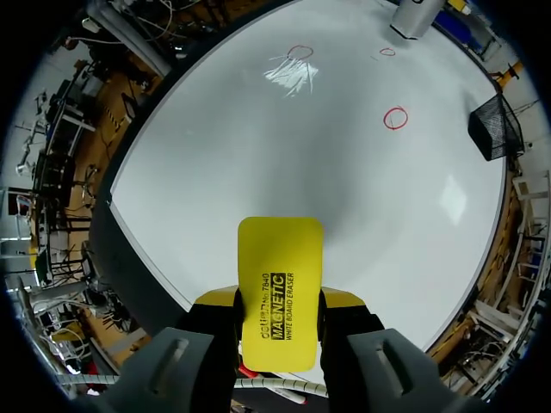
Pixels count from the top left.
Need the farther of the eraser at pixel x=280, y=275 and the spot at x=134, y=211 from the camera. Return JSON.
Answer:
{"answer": "spot at x=134, y=211"}
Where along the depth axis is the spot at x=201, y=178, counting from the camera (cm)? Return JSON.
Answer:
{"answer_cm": 19.5}
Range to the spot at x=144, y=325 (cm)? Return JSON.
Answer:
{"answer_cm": 20.6}
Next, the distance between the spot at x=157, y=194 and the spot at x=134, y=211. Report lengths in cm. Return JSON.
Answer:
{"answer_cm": 6.0}
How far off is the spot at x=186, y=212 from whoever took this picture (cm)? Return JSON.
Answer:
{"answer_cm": 19.6}
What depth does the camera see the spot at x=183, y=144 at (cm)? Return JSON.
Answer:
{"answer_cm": 20.1}
